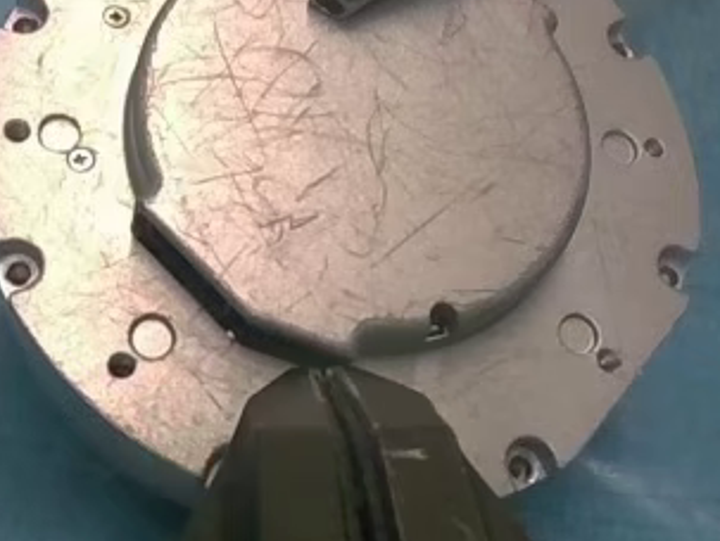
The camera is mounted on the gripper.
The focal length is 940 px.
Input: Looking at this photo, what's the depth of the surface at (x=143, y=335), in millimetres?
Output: 105 millimetres
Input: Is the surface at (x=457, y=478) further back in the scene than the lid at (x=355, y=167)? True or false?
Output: false
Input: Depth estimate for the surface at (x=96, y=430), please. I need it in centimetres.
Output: 10.4 centimetres
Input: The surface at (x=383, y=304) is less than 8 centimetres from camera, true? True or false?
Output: false
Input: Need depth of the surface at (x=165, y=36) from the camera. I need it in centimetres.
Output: 11.7 centimetres
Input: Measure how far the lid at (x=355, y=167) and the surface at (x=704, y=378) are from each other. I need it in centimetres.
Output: 7.6 centimetres
